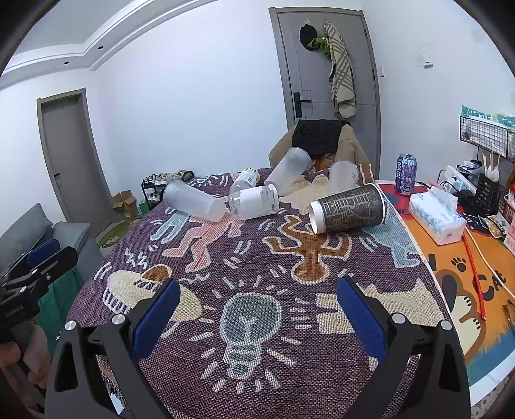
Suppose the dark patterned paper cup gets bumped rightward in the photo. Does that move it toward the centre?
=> no
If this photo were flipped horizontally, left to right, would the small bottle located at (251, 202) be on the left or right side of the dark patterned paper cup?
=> right
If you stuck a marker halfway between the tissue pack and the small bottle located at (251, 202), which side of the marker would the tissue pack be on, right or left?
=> right
